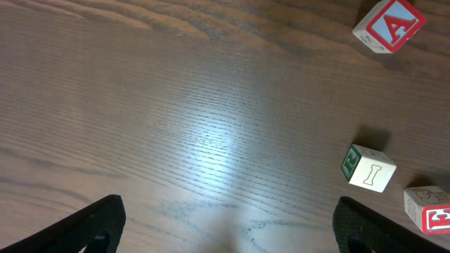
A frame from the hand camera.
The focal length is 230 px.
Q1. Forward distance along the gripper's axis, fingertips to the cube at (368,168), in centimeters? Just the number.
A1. 9

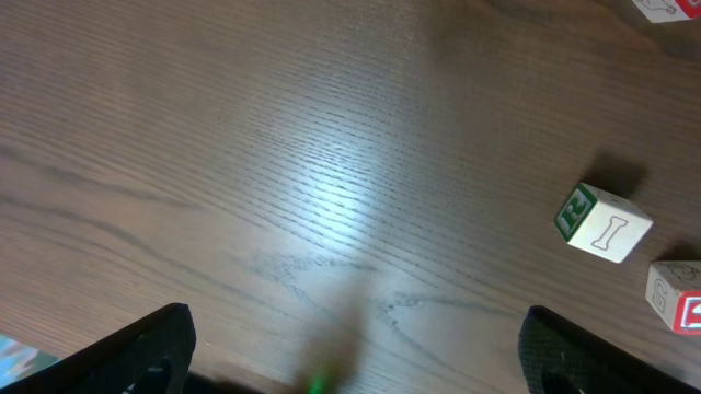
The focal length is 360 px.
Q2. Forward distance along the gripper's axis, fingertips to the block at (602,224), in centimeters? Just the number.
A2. 9

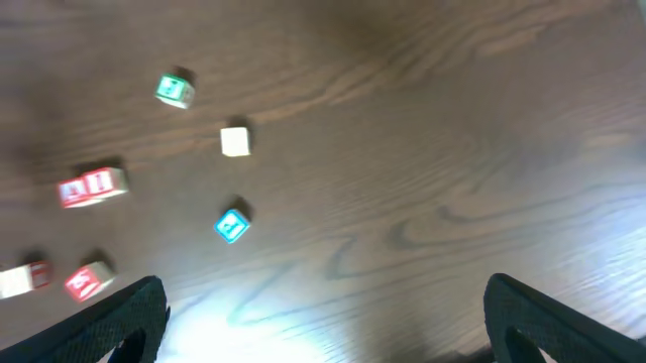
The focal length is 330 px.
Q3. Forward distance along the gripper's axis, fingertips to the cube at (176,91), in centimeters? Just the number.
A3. 34

